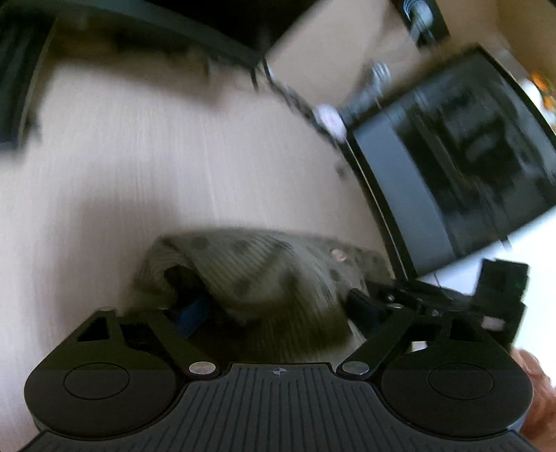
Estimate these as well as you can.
the surface at (x=242, y=78) distance from viewpoint ... 39 centimetres
more distant of the surface at (x=362, y=183) / the surface at (x=462, y=151) ... the surface at (x=362, y=183)
farther object (the surface at (x=300, y=130) | the surface at (x=116, y=89)) ... the surface at (x=300, y=130)
the surface at (x=107, y=218) depth (from camera) ... 15 centimetres
range to the surface at (x=441, y=352) ... 6 centimetres
